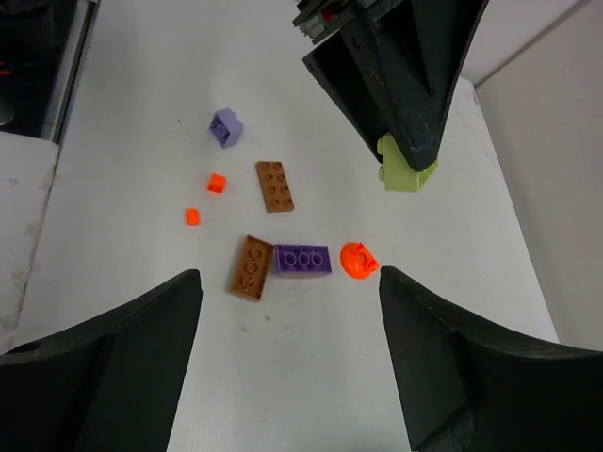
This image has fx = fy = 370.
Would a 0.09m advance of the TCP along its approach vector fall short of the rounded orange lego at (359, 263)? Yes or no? Yes.
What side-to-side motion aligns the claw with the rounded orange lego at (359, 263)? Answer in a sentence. For the fingers to line up with the rounded orange lego at (359, 263), the hand should shift 0.073m right.
